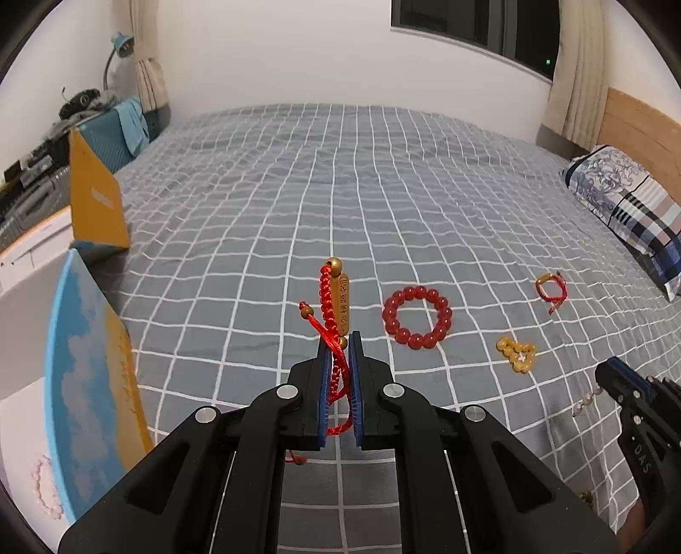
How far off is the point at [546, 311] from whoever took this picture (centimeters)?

25.6 cm, roughly.

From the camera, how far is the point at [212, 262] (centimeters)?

Approximately 29.6 cm.

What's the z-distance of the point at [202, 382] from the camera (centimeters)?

Depth: 18.4 cm.

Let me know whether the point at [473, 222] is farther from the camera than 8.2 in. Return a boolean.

True

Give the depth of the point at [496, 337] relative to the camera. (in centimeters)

Roughly 23.3 cm.

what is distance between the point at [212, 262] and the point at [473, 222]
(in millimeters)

I'd say 423 mm.

